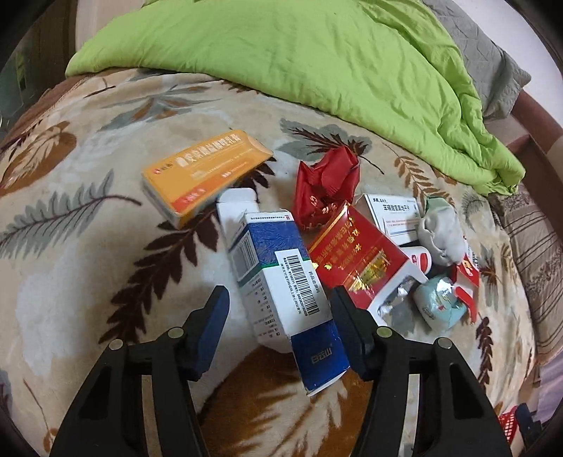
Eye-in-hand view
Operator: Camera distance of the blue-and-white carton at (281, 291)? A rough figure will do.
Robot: The camera sees the blue-and-white carton at (281, 291) at a depth of 11 centimetres.
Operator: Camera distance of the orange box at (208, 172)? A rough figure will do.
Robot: The camera sees the orange box at (208, 172) at a depth of 15 centimetres.
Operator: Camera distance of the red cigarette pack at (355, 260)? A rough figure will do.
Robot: The camera sees the red cigarette pack at (355, 260) at a depth of 14 centimetres.
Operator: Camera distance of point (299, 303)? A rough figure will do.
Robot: The camera sees point (299, 303) at a depth of 11 centimetres.
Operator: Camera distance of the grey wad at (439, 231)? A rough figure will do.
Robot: The camera sees the grey wad at (439, 231) at a depth of 17 centimetres.
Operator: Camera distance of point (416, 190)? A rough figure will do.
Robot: The camera sees point (416, 190) at a depth of 28 centimetres.
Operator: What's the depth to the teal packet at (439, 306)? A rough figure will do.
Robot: The depth at the teal packet at (439, 306) is 15 centimetres.
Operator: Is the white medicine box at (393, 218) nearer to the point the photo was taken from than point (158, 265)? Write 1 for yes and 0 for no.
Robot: 0
